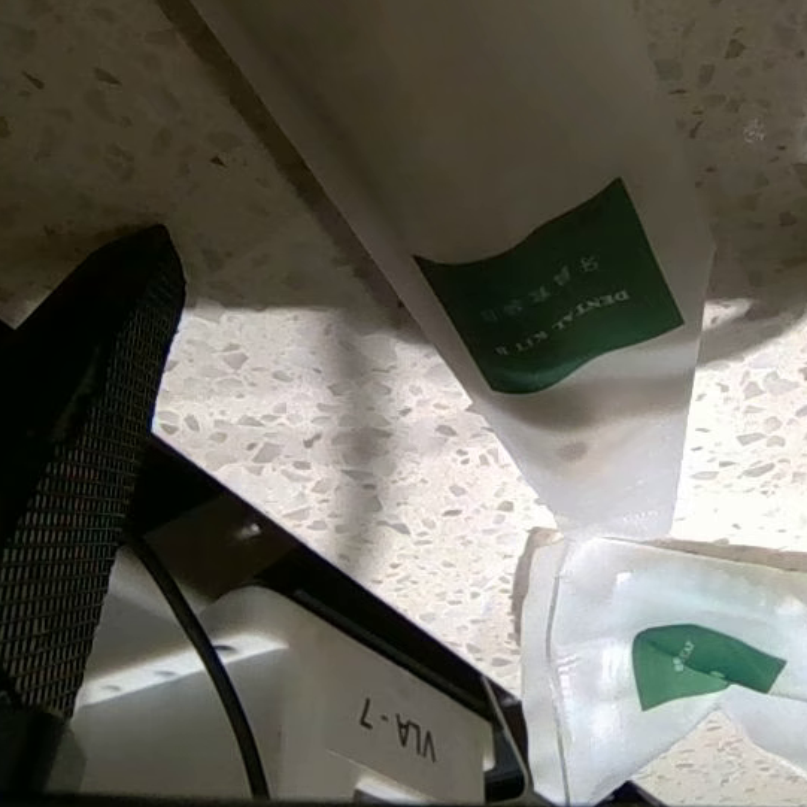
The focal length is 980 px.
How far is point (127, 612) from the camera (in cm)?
34.1
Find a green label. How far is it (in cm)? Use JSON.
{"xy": [558, 300], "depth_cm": 12.1}
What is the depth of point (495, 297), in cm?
11.8
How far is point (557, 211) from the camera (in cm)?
11.1
